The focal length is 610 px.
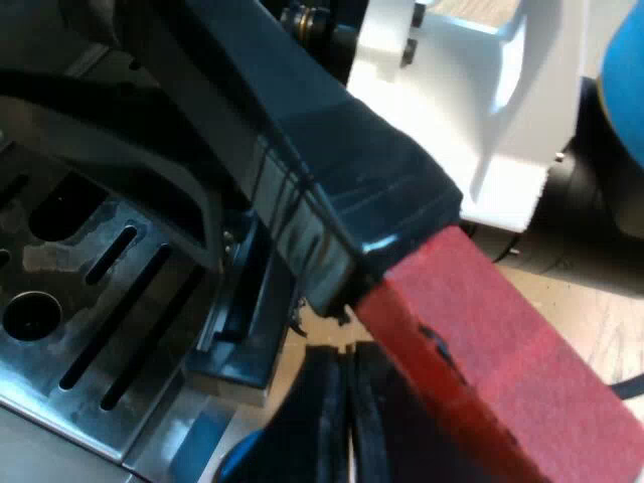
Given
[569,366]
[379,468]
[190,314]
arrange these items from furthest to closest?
[190,314] → [569,366] → [379,468]

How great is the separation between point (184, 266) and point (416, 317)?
0.534ft

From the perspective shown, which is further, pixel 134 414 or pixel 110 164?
pixel 134 414

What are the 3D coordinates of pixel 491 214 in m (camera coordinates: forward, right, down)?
(0.150, 0.040, -0.010)

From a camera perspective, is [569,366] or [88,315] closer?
[569,366]

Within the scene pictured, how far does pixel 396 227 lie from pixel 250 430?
0.194 meters

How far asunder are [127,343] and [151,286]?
24 mm

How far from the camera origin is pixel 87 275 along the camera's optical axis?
0.228 m

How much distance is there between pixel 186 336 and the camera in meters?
0.225

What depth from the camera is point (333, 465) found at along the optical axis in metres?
0.078

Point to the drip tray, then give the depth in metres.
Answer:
[101,342], 0.216 metres

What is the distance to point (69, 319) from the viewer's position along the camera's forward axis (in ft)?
0.714

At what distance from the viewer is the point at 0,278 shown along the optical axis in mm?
219

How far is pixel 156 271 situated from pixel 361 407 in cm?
16.1

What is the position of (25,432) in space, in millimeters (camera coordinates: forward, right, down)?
(197, -97, 56)

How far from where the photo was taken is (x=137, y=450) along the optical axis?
0.661 ft

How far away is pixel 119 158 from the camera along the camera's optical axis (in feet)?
0.490

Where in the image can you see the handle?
(332, 171)

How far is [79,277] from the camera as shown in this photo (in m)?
0.227
